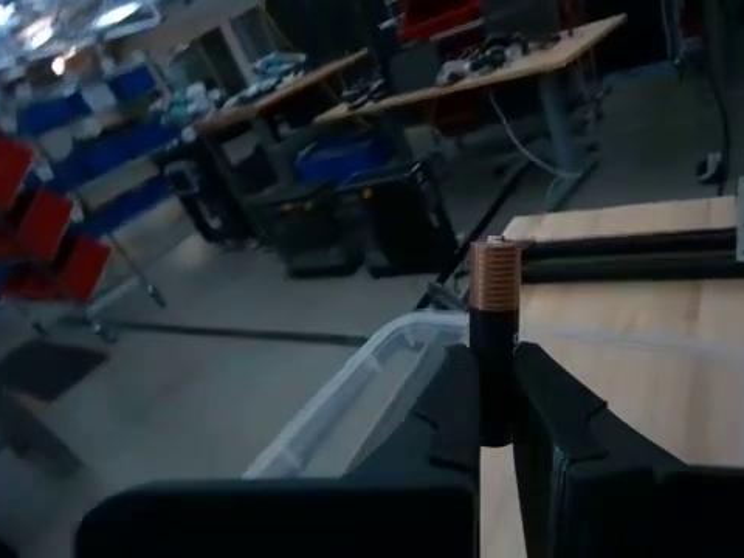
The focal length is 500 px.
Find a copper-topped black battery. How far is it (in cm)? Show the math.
Location: (496, 253)
Edges: (489, 445), (497, 238)
Apparent size = √((497 - 489)² + (445 - 238)²) = 207 px
True size ≈ 4.0 cm
Depth = focal length × true size / apparent size = 500 × 4.0 / 207 = 9.7 cm
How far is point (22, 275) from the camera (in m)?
3.078
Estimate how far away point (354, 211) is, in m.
2.554
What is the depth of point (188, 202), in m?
3.685
